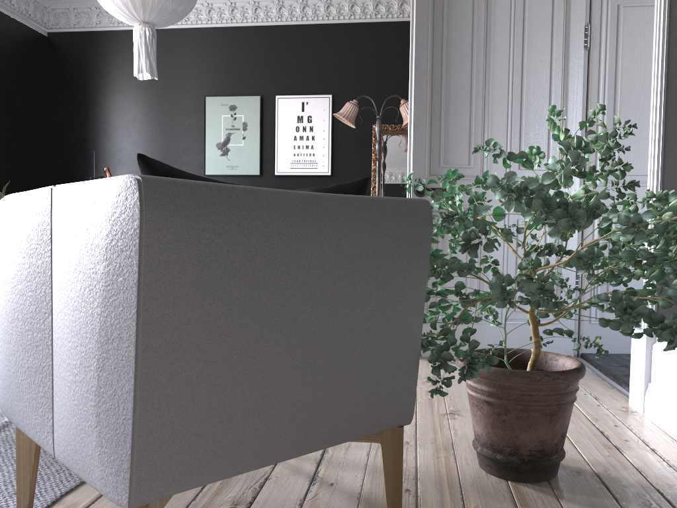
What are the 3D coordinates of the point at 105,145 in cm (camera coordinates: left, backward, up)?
(327, -822, 169)

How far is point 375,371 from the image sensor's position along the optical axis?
1.27 metres

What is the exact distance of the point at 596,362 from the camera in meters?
3.35

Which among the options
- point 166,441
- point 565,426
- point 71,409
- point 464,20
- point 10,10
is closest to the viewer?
point 166,441

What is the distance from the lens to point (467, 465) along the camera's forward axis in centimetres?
184

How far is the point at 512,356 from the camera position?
1.97 meters

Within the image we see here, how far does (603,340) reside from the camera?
3.61m

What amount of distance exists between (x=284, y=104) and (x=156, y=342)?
23.8ft

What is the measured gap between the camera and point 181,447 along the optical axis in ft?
3.24

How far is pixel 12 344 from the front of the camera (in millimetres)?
1289

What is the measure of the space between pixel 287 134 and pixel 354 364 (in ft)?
22.7

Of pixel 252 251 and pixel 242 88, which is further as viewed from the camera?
pixel 242 88

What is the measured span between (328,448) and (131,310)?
3.98 ft

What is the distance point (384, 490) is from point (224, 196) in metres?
1.05

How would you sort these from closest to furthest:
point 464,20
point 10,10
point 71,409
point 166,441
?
point 166,441
point 71,409
point 464,20
point 10,10

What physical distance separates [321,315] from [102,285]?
40 cm

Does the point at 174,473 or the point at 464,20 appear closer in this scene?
the point at 174,473

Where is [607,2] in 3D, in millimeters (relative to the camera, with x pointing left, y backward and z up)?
(-1623, -3530, 1582)

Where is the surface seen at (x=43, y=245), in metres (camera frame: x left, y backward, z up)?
(0.59, -1.18, 0.04)

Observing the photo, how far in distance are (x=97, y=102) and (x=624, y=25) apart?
696 centimetres

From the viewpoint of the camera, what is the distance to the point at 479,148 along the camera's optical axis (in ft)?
5.19

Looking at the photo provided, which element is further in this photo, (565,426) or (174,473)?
(565,426)

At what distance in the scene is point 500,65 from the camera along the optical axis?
3445mm
